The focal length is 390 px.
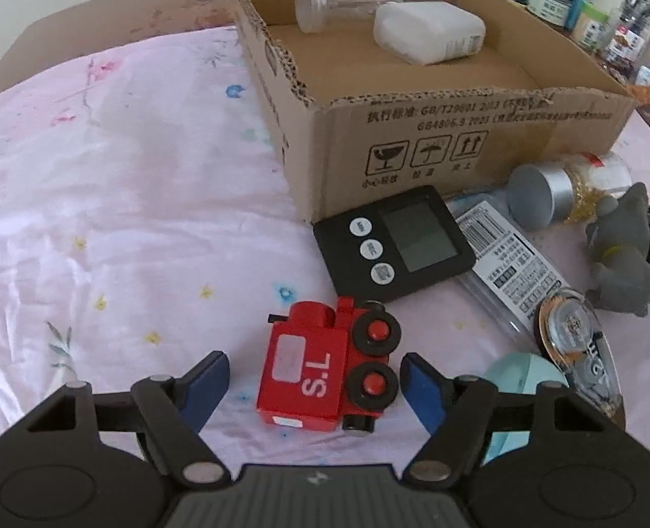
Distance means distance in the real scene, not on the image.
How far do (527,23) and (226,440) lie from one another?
1.278 feet

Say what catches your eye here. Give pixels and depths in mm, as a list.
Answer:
- red toy train [329,368]: 133 mm

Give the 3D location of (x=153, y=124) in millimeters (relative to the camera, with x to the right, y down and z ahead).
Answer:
(-119, -97, 237)

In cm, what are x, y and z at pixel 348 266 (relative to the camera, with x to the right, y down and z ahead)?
(1.1, 0.1, 17.8)

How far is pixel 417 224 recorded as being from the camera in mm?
186

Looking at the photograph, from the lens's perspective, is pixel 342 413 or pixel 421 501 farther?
pixel 342 413

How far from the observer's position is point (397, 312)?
178 mm

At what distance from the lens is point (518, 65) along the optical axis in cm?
30.0

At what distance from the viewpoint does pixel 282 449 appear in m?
0.14

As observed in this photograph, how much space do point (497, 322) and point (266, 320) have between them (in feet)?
0.37

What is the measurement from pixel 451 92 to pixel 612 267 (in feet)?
0.41

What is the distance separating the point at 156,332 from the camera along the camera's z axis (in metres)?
0.16

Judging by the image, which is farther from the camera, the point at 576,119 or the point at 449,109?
the point at 576,119

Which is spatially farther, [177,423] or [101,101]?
[101,101]

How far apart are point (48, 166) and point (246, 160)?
14.6 cm

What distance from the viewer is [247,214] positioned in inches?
7.92

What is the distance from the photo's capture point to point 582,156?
0.639ft

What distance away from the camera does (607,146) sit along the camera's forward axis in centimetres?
22.4
